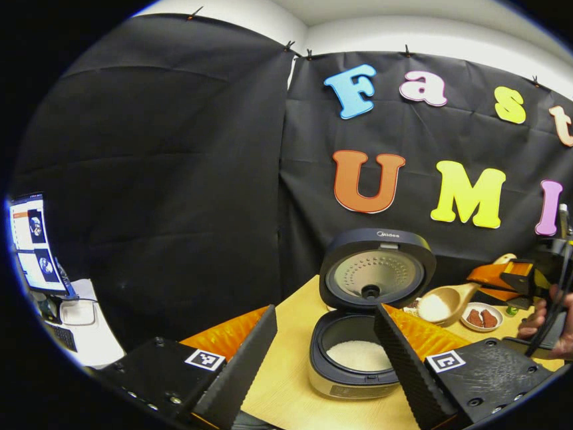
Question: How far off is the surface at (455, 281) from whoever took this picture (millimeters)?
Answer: 677 mm or so.

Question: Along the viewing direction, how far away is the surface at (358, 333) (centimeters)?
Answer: About 43 cm.

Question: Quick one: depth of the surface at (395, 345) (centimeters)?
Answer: 8 cm from the camera.

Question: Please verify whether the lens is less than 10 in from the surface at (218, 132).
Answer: no

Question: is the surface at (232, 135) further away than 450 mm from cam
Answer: yes

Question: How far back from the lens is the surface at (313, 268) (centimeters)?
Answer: Looks like 102 cm.

